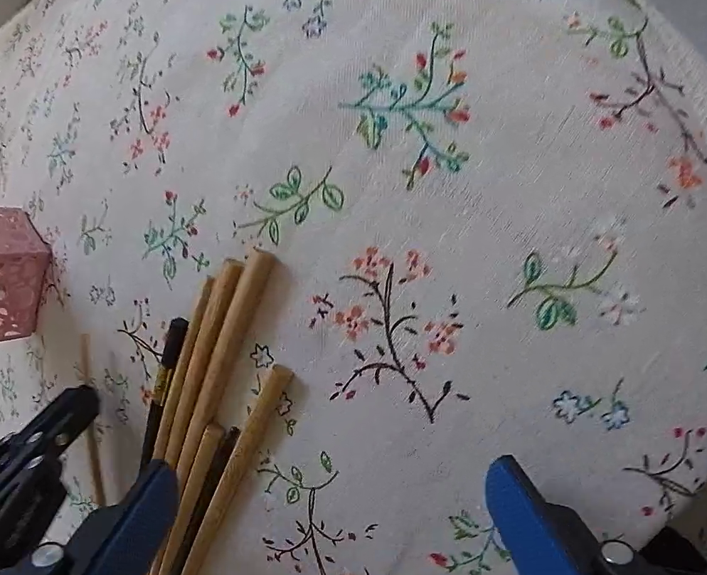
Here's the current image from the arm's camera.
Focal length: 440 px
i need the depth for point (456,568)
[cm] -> About 12.5 cm
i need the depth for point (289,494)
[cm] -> About 15.3 cm
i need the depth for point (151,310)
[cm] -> About 18.2 cm
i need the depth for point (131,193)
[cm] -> About 18.8 cm
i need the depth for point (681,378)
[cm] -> About 9.7 cm
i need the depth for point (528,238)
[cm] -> About 11.7 cm
